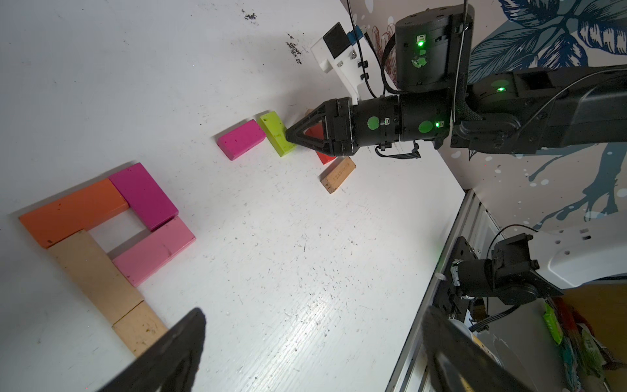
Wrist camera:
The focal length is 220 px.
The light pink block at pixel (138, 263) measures 29 mm across.
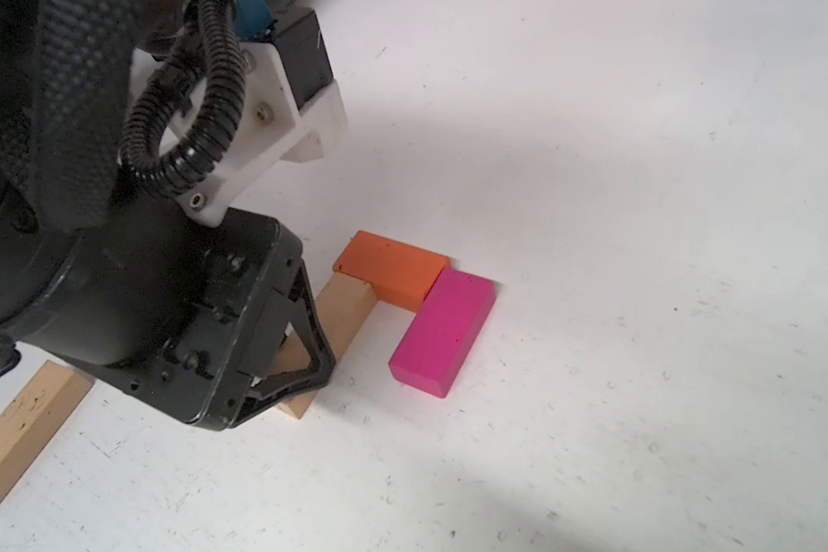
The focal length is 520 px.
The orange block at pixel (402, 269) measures 32 mm across.
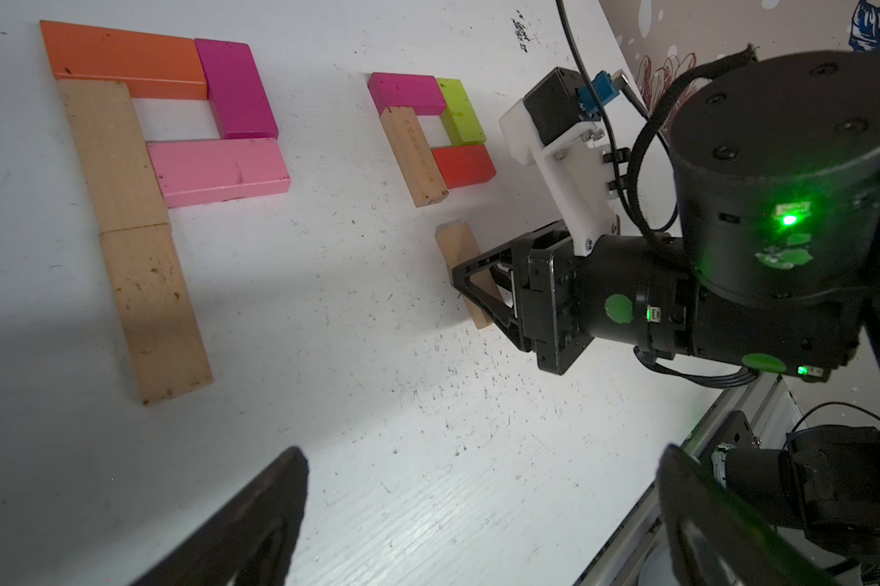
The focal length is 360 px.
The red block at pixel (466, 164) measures 33 mm across.
